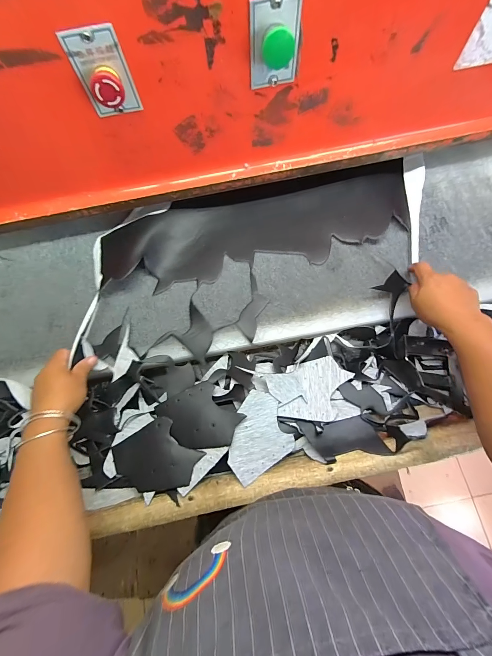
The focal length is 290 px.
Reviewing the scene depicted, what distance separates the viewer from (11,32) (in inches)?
11.84

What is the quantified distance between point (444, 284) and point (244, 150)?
1.253ft

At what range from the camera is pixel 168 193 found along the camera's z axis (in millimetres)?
518

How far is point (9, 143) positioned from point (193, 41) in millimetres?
289

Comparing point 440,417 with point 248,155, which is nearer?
point 440,417

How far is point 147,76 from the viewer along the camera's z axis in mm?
362

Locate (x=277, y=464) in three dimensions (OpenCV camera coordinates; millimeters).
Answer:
(47, 205, 434)

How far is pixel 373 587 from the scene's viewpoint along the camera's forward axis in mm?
190

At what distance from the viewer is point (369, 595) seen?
186 mm

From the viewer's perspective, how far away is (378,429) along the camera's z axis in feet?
1.46

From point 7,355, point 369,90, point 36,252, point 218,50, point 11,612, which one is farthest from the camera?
point 36,252

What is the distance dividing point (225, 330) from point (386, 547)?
35.7cm

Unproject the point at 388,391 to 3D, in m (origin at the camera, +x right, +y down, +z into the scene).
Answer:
(0.230, 0.102, 0.467)

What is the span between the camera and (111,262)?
52.2cm

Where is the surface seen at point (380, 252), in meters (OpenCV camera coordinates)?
(0.248, -0.139, 0.534)

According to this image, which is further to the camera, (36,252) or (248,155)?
(36,252)

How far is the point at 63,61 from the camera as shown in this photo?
33.3 centimetres

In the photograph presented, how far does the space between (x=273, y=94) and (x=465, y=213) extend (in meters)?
0.42

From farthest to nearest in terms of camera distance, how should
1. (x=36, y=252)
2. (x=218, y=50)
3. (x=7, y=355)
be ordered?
(x=36, y=252), (x=7, y=355), (x=218, y=50)

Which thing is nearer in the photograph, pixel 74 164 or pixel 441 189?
pixel 74 164

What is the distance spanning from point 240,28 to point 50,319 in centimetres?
51.2

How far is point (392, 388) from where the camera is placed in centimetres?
46.8

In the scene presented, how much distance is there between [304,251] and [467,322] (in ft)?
0.91
